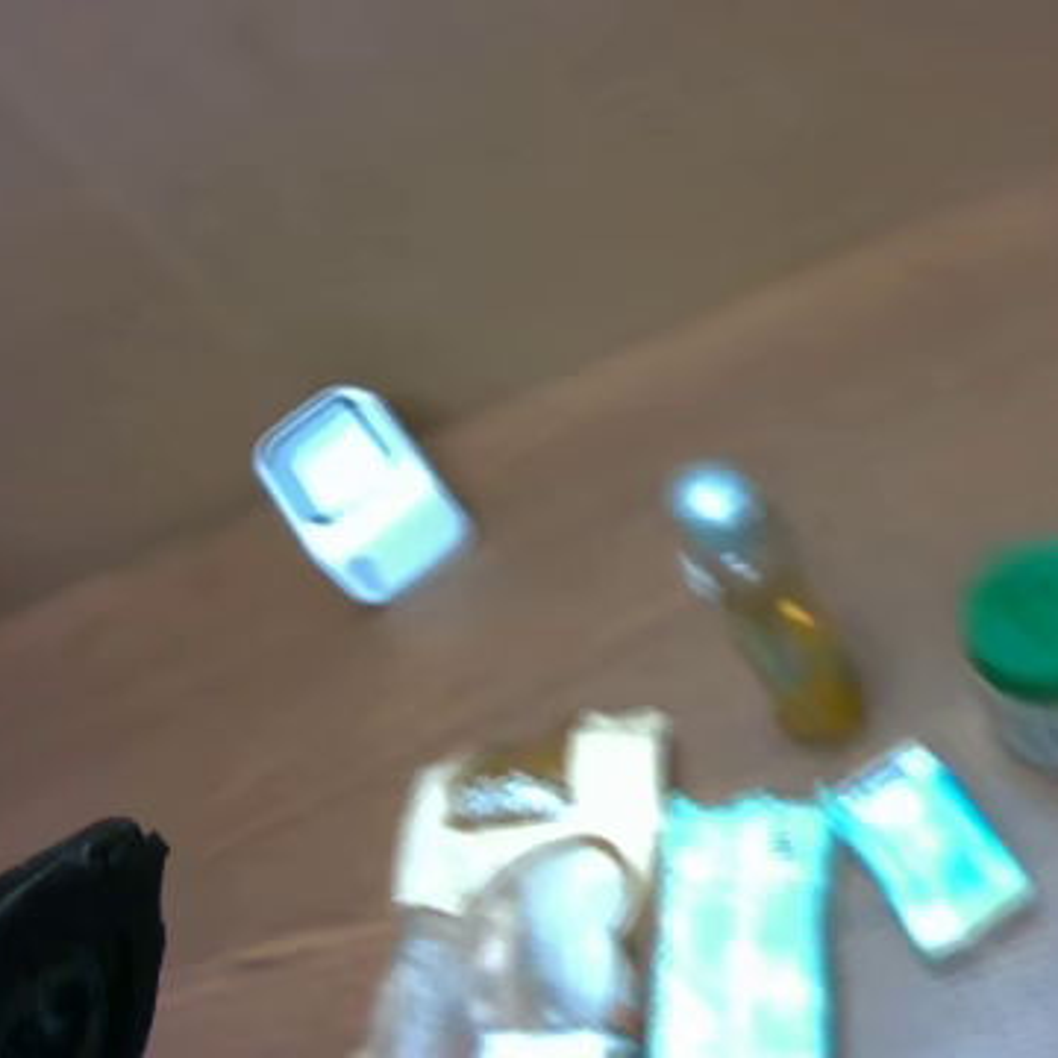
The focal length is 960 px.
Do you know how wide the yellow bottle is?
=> The span of the yellow bottle from edge to edge is 1.4 inches.
